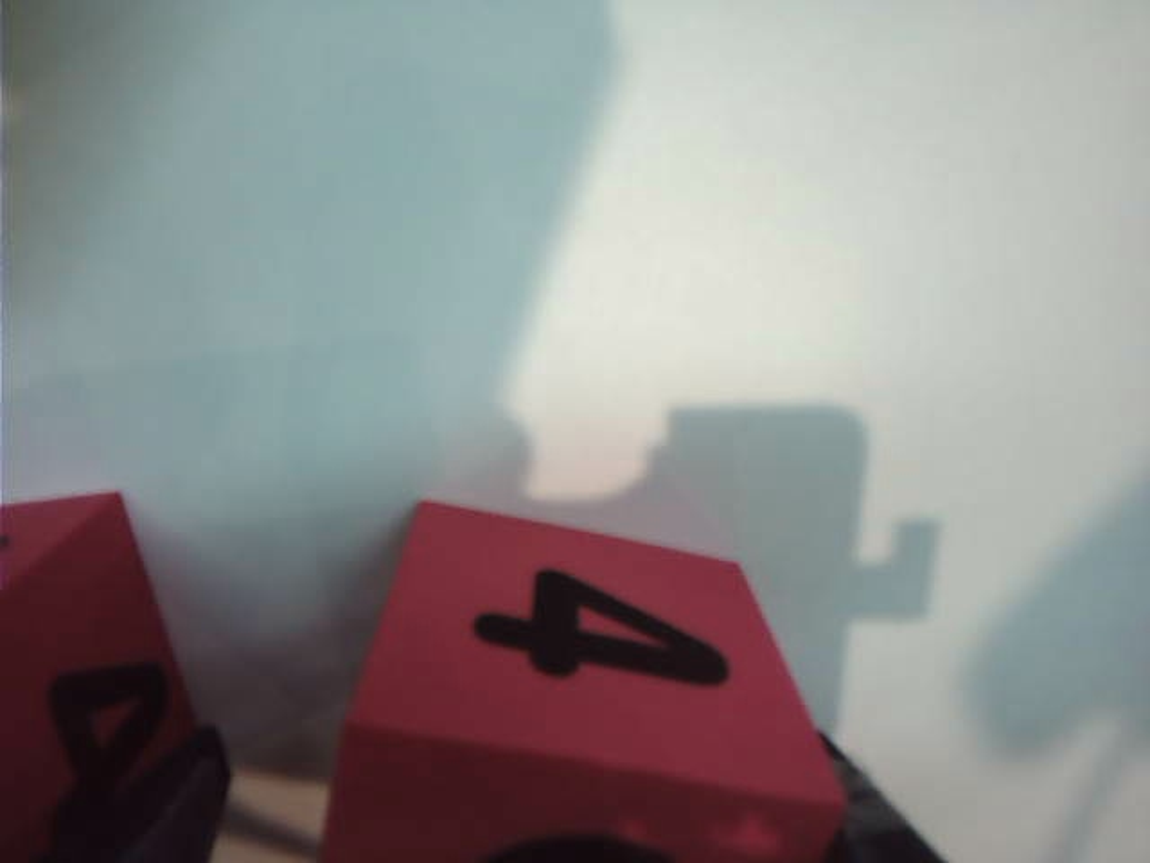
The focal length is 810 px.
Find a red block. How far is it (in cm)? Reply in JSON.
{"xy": [577, 696], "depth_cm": 8.9}
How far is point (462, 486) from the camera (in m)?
0.12
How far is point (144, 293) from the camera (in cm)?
11.2
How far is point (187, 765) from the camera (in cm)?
8.6
